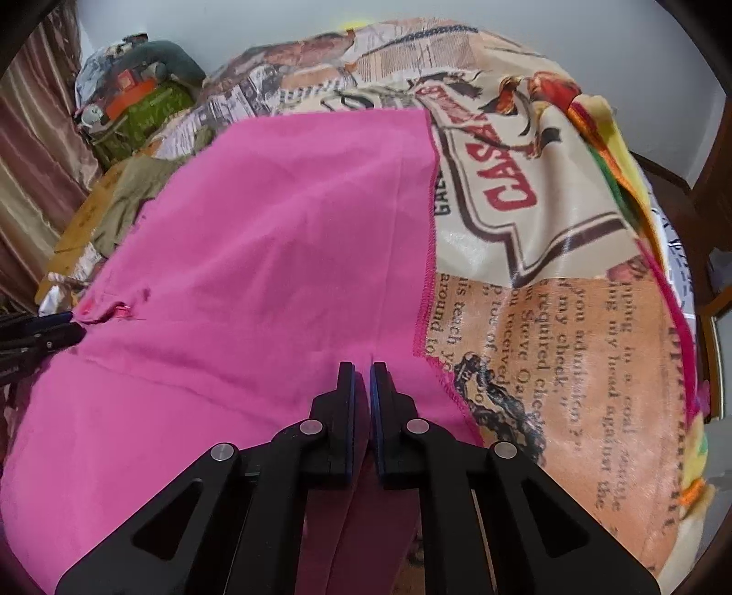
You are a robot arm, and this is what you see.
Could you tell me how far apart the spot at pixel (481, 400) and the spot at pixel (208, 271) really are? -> 6.2 inches
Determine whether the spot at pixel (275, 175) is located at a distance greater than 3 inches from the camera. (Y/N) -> Y
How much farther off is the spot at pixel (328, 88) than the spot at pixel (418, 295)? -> 8.2 inches
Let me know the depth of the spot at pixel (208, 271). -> 5.2 inches
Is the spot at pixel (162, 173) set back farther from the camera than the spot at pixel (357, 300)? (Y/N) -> Y
